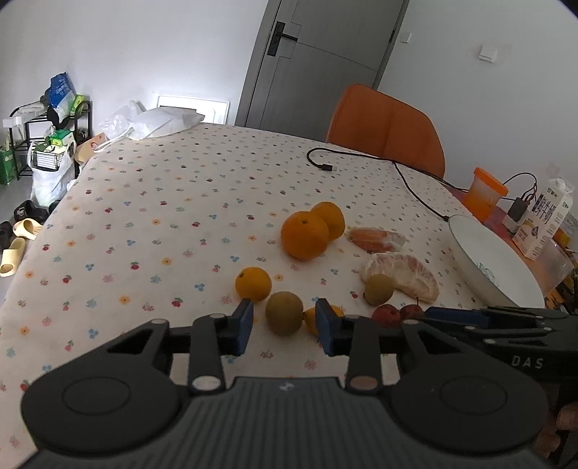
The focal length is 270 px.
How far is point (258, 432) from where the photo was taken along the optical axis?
0.044 meters

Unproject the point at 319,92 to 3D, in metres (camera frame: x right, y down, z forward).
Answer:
(0.217, -0.978, 1.565)

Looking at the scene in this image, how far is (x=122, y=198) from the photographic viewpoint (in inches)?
9.11

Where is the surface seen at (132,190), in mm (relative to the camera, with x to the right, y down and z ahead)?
(-161, -53, 246)

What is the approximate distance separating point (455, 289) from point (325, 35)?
169.6cm

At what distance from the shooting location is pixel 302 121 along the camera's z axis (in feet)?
5.512

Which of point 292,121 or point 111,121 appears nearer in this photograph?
point 111,121

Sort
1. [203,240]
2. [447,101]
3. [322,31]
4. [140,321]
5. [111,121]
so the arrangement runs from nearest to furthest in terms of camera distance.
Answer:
[140,321]
[203,240]
[447,101]
[111,121]
[322,31]

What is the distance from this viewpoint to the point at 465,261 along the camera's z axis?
26.5 centimetres

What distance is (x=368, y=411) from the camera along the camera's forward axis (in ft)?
0.158

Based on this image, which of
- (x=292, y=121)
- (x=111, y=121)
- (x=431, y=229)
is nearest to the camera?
(x=431, y=229)

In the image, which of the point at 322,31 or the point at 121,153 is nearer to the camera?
the point at 121,153

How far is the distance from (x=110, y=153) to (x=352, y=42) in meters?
1.720

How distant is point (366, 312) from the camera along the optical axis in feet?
0.686

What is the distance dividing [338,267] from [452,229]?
200 mm

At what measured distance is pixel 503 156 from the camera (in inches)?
31.11

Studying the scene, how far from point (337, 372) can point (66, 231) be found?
0.804 ft

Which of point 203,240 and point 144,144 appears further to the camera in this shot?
point 144,144

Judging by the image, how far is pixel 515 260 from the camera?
0.330 meters

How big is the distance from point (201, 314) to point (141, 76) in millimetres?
1708

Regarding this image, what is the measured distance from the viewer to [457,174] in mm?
1042

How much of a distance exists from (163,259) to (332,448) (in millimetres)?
186

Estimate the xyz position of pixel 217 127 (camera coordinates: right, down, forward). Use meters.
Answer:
(-0.129, -0.213, 0.462)
